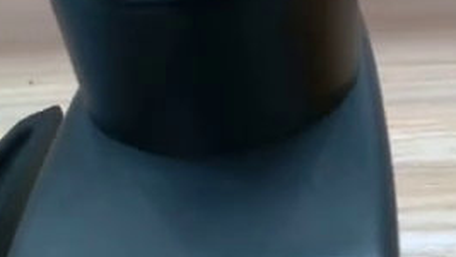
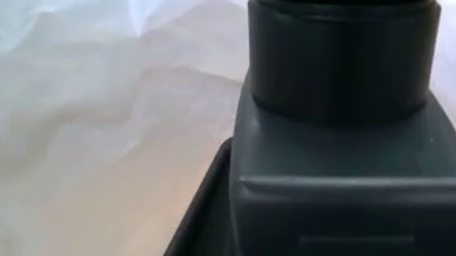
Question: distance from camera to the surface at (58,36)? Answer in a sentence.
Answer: The surface at (58,36) appears at a camera distance of 13.0 cm.

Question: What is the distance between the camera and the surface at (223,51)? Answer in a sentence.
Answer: The camera depth at the surface at (223,51) is 16.4 cm.

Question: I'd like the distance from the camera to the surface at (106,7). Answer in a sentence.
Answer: The surface at (106,7) appears at a camera distance of 13.7 cm.

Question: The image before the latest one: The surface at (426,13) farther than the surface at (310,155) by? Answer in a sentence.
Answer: Along the optical axis, the surface at (426,13) is offset behind the surface at (310,155) by 20.4 cm.

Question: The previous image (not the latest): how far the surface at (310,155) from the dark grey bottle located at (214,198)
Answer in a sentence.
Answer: The distance of the surface at (310,155) from the dark grey bottle located at (214,198) is about 1.2 cm.

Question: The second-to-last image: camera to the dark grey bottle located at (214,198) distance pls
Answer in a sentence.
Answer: Seen from the camera, the dark grey bottle located at (214,198) lies at a depth of 5.7 cm.

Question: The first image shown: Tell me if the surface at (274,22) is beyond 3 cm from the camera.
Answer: yes

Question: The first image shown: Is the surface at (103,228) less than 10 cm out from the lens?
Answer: yes

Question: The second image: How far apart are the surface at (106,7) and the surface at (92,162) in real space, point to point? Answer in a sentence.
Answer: The segment joining the surface at (106,7) and the surface at (92,162) has a length of 5.1 cm.

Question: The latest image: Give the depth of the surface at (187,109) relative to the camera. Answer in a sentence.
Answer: From where the picture was taken, the surface at (187,109) is about 17.6 cm away.

